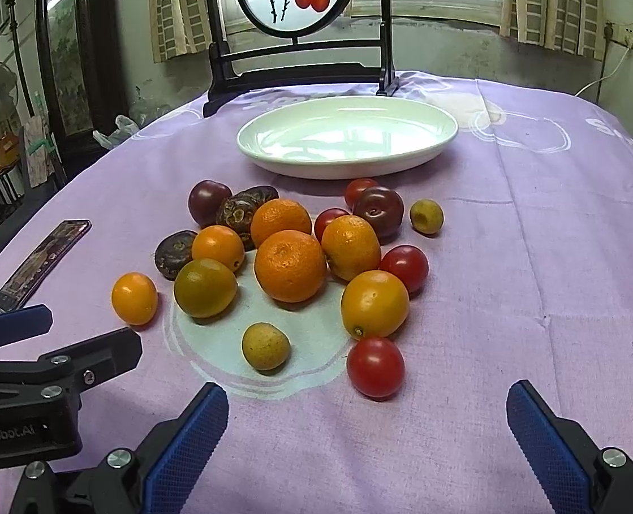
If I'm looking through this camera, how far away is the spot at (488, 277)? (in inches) The camera is 8.5 inches from the spot at (488, 277).
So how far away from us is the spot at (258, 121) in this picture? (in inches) Close to 17.1 inches.
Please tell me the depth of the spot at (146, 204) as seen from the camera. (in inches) That's 14.6 inches.
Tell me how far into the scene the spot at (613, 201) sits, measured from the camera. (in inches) It's 10.3 inches away.
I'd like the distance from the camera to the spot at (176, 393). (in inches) I'd say 7.1 inches.
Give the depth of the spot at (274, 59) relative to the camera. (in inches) Roughly 47.2 inches from the viewpoint.
